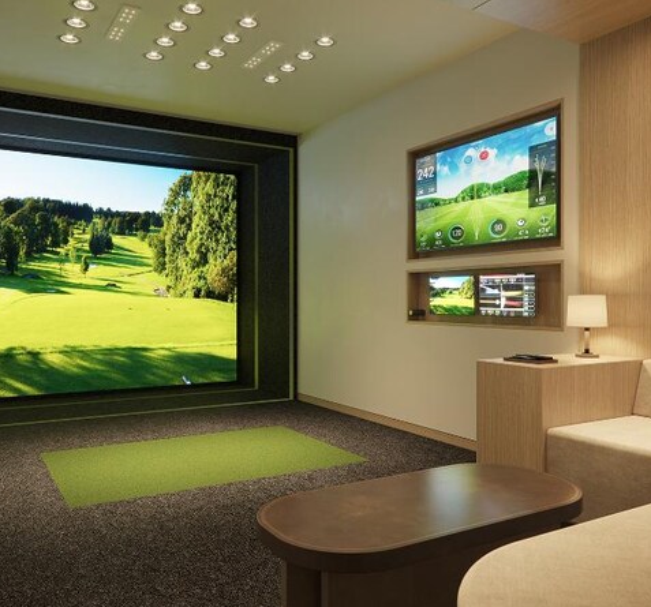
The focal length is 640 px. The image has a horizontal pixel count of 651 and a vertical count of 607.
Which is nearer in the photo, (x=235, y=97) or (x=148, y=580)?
(x=148, y=580)

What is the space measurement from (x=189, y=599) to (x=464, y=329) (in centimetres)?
314

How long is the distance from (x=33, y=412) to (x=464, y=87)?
4794 mm

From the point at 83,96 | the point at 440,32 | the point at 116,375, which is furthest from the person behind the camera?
the point at 116,375

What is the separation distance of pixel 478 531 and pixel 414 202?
12.8 feet

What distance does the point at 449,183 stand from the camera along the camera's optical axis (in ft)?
17.0

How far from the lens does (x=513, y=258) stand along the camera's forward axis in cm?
462

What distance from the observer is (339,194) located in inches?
254

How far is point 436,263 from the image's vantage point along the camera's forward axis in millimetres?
5296

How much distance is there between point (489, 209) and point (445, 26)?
1342 mm

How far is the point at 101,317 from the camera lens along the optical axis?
6.85 meters

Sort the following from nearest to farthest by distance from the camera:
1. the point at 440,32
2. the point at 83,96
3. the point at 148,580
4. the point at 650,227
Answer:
the point at 148,580, the point at 650,227, the point at 440,32, the point at 83,96

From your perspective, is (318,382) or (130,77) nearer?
(130,77)

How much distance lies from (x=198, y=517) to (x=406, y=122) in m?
3.74

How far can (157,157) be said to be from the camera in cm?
693

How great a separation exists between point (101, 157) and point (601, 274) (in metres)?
5.14

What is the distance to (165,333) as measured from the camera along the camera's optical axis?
715cm

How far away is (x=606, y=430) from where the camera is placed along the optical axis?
322 cm

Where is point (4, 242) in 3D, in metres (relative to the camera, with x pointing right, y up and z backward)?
(-3.20, 0.61, -6.36)

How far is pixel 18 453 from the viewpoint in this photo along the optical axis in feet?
15.7

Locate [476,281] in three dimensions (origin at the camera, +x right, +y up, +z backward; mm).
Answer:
(1180, 172, -5026)

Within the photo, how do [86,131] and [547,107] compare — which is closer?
[547,107]

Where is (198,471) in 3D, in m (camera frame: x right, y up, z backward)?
(-0.83, -1.10, -4.23)
